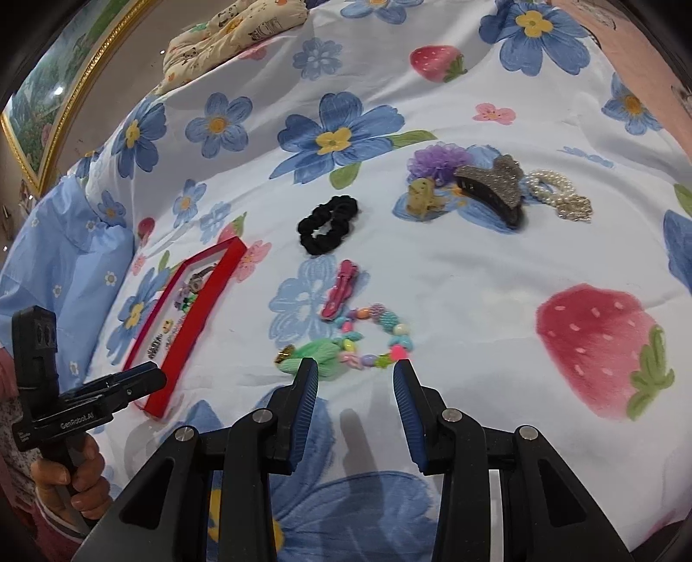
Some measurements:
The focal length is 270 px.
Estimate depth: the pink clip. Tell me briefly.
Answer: Around 24.2 cm.
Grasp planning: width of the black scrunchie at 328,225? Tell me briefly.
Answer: Best guess: 8.3 cm.
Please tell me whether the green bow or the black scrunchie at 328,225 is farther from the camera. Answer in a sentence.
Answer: That's the black scrunchie.
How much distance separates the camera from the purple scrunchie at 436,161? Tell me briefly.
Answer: Looks like 27.2 cm.
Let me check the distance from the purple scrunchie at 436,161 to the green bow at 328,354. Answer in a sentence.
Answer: It's about 24.5 cm.
